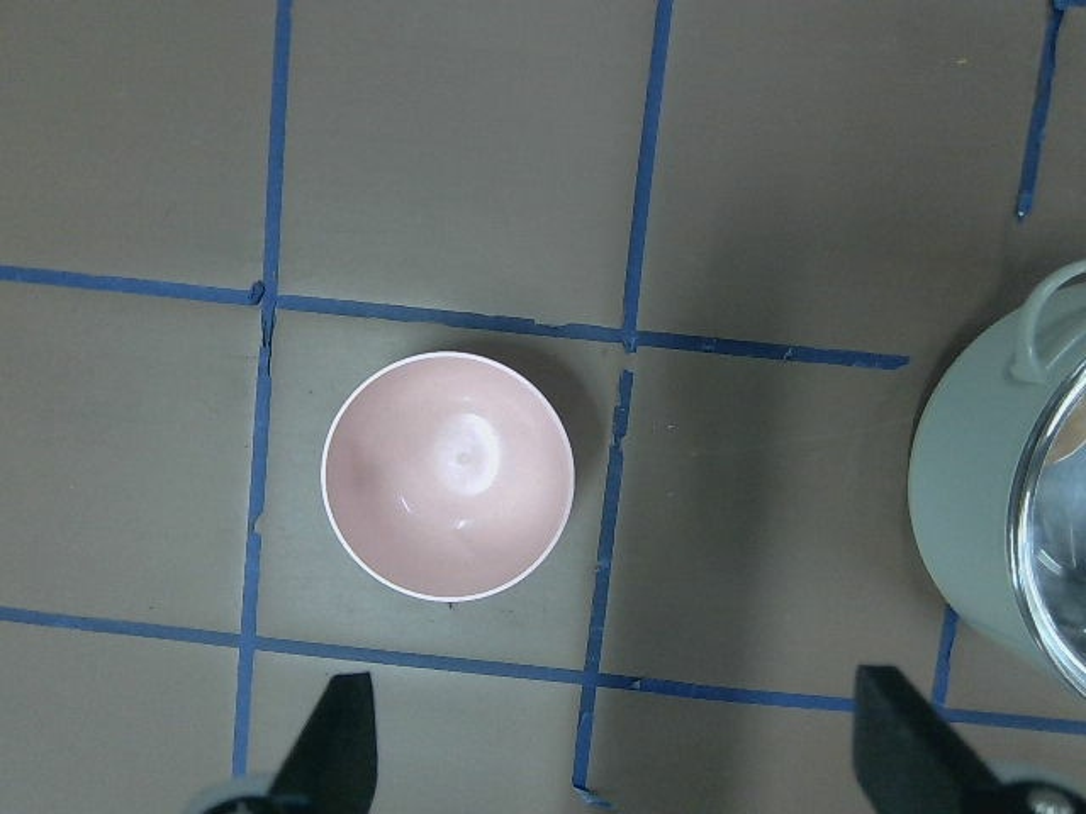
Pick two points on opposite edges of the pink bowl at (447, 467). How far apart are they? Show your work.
Physical span ≈ 14.9 cm
Opposite edges: (358, 387), (536, 565)
Span in pixels = sqrt((536 - 358)^2 + (565 - 387)^2) = 252 px
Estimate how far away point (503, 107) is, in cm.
50.1
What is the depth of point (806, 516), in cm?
52.6
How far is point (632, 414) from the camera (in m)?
0.521
